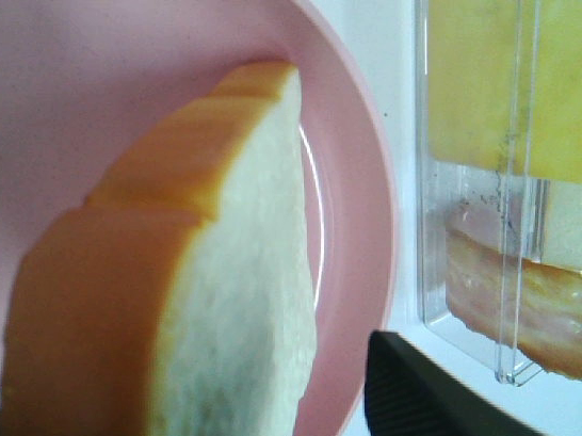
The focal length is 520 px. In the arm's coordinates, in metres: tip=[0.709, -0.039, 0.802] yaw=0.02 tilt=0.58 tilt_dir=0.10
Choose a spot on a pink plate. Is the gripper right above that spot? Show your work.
Pink plate: at (26, 93)
Spot straight below the gripper: (133, 281)
Gap right in the image ≈ -0.026 m
Gap up in the image ≈ 0.059 m
Image right, in the arm's axes = (cos(yaw), sin(yaw)) = (cos(0.02), sin(0.02)) = (1.000, 0.020)
Image up, in the arm's axes = (-sin(yaw), cos(yaw)) = (-0.020, 1.000)
Move = gap right · image right + gap up · image up = -0.026 · (1.000, 0.020) + 0.059 · (-0.020, 1.000) = (-0.027, 0.058) m
New position = tip + move = (0.709, -0.039) + (-0.027, 0.058) = (0.682, 0.019) m
Length of the move = √((-0.027)² + 0.058²) = 0.064 m
Lined up (within 0.02 m)? 0.064 ≥ 0.02, so no
